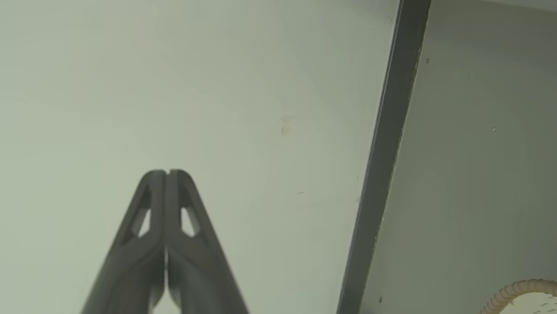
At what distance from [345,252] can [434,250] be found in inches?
6.81

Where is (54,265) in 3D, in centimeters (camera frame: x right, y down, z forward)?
(-36.5, 17.9, 63.1)

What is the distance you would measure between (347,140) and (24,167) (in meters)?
0.51

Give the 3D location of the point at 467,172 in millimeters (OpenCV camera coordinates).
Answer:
(254, 22, 643)

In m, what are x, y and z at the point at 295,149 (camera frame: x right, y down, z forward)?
(0.024, -0.012, 0.697)

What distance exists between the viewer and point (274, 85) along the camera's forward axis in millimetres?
632

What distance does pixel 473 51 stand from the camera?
615mm

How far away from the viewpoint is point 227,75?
0.60 m

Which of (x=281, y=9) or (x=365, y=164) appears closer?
(x=281, y=9)

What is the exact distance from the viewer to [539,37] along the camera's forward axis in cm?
52.9

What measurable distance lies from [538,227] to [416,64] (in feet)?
0.93

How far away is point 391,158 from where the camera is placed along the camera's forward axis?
0.77 m

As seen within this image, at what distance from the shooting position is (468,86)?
2.064 ft

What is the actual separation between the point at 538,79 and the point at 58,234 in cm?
66.5

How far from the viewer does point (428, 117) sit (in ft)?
2.31

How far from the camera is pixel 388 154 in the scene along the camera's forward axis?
2.502 ft

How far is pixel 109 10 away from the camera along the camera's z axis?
500mm

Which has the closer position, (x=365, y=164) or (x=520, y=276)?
(x=520, y=276)

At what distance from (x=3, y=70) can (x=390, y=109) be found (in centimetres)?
57.3

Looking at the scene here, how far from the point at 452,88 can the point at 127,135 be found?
46.3cm
